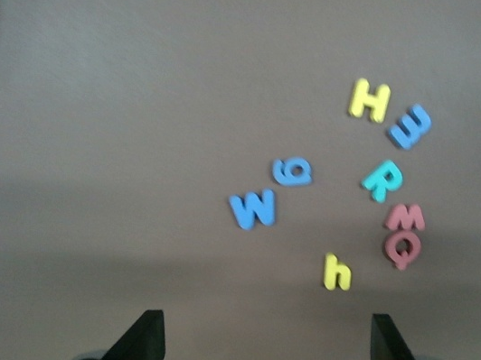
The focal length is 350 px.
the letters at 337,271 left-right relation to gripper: right
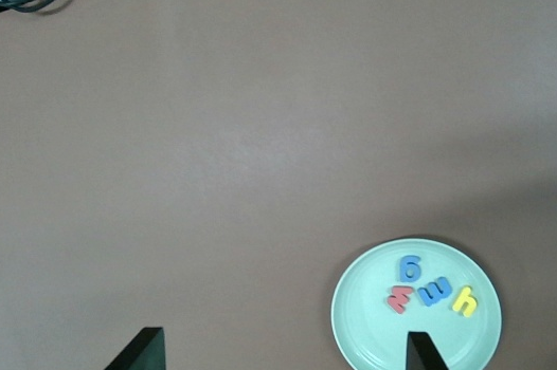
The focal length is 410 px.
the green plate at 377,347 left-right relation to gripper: right
